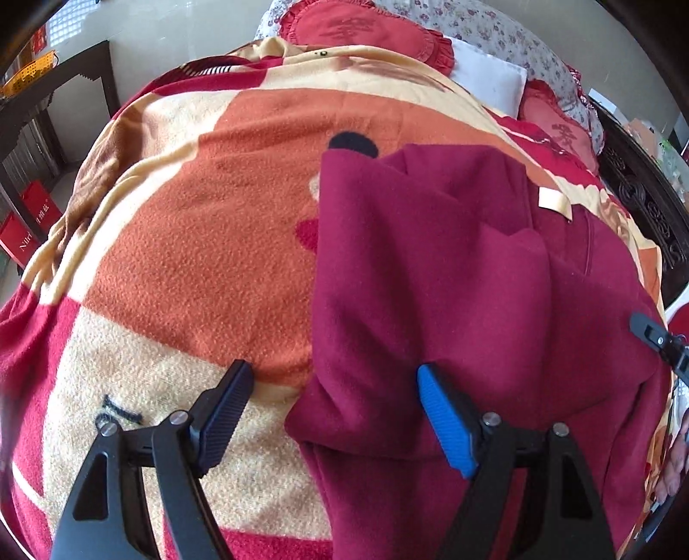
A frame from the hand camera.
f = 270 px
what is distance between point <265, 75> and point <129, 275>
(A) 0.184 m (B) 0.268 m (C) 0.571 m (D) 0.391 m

B

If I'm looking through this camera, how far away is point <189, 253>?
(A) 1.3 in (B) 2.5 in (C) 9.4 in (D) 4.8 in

D

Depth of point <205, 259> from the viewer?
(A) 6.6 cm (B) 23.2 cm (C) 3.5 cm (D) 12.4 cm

D

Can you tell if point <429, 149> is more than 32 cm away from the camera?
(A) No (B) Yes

A

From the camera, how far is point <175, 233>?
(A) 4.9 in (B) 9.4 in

A

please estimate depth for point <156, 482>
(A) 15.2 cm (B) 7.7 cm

B

